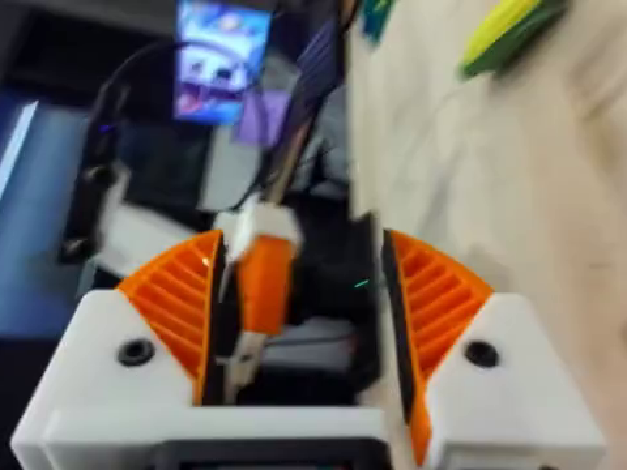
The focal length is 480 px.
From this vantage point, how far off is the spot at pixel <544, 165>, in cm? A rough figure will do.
30 cm
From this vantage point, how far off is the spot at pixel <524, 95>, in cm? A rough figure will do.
33 cm
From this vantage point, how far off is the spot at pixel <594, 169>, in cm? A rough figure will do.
26 cm
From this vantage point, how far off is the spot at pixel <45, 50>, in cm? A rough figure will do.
287 cm
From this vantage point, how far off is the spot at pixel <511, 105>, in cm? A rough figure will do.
34 cm
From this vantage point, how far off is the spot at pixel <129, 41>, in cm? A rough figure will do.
301 cm
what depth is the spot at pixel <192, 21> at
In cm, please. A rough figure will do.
198 cm
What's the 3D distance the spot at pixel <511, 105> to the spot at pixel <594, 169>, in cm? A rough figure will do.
10 cm
